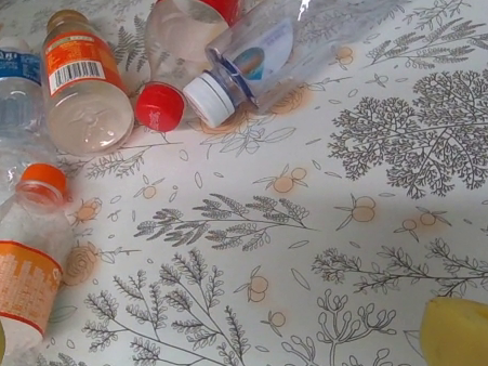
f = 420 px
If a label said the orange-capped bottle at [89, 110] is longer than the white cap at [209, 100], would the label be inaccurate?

no

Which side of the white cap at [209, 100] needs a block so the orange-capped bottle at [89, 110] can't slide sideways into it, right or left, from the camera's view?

left

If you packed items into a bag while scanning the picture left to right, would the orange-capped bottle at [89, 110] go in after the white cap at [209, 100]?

no

